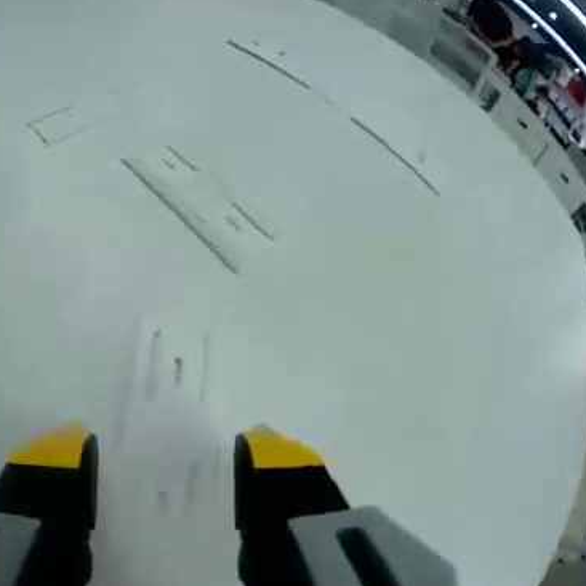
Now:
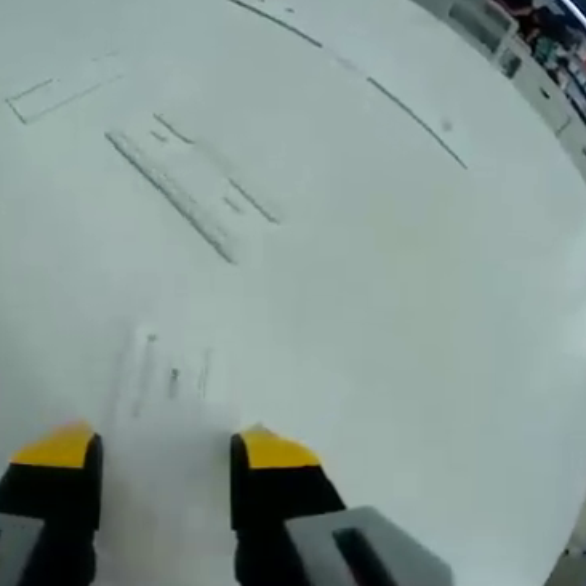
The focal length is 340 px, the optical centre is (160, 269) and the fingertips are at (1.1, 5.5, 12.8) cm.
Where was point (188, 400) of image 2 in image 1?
[191, 402]
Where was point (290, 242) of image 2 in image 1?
[286, 258]
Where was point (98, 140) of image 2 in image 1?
[114, 164]
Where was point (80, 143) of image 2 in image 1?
[96, 166]
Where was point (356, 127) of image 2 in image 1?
[340, 161]
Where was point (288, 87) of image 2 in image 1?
[281, 125]
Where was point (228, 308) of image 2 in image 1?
[232, 311]
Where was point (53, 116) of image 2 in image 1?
[72, 140]
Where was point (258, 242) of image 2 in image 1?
[257, 257]
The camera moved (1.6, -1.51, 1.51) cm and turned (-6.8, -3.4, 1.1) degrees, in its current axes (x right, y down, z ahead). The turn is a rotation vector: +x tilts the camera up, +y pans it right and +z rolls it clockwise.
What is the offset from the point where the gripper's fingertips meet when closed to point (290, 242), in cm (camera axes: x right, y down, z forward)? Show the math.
Same point in image 1: (286, 258)
Lens distortion: small
Corrected for the turn = (286, 258) rotated by (6.8, 3.4, -1.1) degrees = (310, 214)
Shift in y = 214 - 242 = -28 px
Pixels from centre = 214 - 269 = -55 px
Depth = (focal length · move down - pixels from centre · move ahead) / shift = (340 · (-1.51) - (-55) · 1.51) / (-28) = (-513.4 - (-83.05)) / (-28) = -430.35 / (-28) = 15.4 cm
Right of the camera ≈ 6.2 cm
Down from the camera ≈ -1.3 cm
Offset = (right, down, depth) - fingertips = (6.2, -1.3, 15.4) - (1.1, 5.5, 12.8) = (5.1, -6.8, 2.6) cm
Between the fingers? no
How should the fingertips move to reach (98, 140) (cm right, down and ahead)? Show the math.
Same point in image 1: (114, 164)
Lens distortion: small
Corrected for the turn = (114, 164) rotated by (6.8, 3.4, -1.1) degrees = (130, 120)
Shift in x = 130 - 98 = 32 px
Pixels from centre = 130 - 160 = -30 px
Depth = (focal length · move right - pixels from centre · move ahead) / shift = (340 · 1.6 - (-30) · 1.51) / 32 = (544 - (-45.3)) / 32 = 589.3 / 32 = 18.4 cm
Right of the camera ≈ -3.6 cm
Down from the camera ≈ -7.5 cm
Offset = (right, down, depth) - fingertips = (-3.6, -7.5, 18.4) - (1.1, 5.5, 12.8) = (-4.7, -13.0, 5.6) cm
Between the fingers? no
